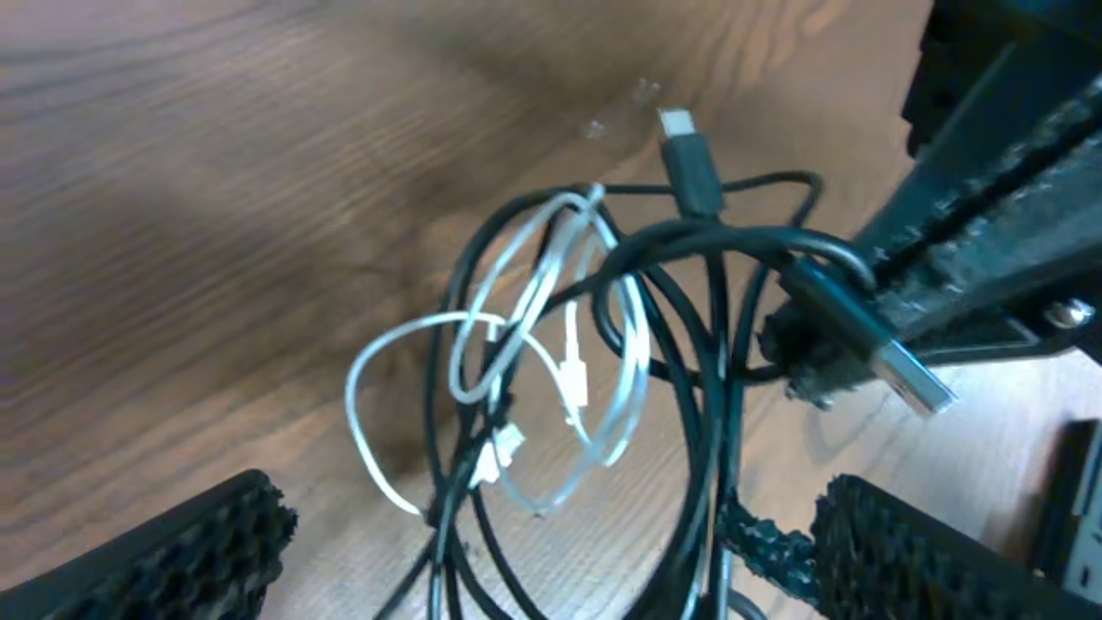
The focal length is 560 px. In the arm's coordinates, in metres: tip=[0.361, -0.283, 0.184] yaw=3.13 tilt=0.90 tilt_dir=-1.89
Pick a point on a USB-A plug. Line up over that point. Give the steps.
USB-A plug: pixel (896, 365)
Going straight down, the gripper lands at: (406, 526)
Error right in the image ≈ 0.055 m
Error up in the image ≈ 0.025 m
Image right, in the arm's axes = (cos(yaw), sin(yaw)) = (cos(3.13), sin(3.13)) = (-1.000, 0.012)
Image up, in the arm's axes = (-sin(yaw), cos(yaw)) = (-0.012, -1.000)
Move = error right × image right + error up × image up = 0.055 × (-1.000, 0.012) + 0.025 × (-0.012, -1.000) = (-0.055, -0.024) m
Target = tip + move = (0.361, -0.283) + (-0.055, -0.024) = (0.306, -0.307) m
Distance to move = √((-0.055)² + (-0.024)²) = 0.060 m
Lined up to begin with (within 0.02 m)? 0.060 ≥ 0.02, so no
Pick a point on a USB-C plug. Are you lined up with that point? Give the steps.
USB-C plug: pixel (691, 159)
Going straight down, the gripper lands at: (406, 526)
Error right in the image ≈ 0.034 m
Error up in the image ≈ 0.080 m
Image right, in the arm's axes = (cos(yaw), sin(yaw)) = (cos(3.13), sin(3.13)) = (-1.000, 0.012)
Image up, in the arm's axes = (-sin(yaw), cos(yaw)) = (-0.012, -1.000)
Move = error right × image right + error up × image up = 0.034 × (-1.000, 0.012) + 0.080 × (-0.012, -1.000) = (-0.035, -0.080) m
Target = tip + move = (0.361, -0.283) + (-0.035, -0.080) = (0.326, -0.363) m
Distance to move = √((-0.035)² + (-0.080)²) = 0.087 m
Lined up (within 0.02 m)? 0.087 ≥ 0.02, so no
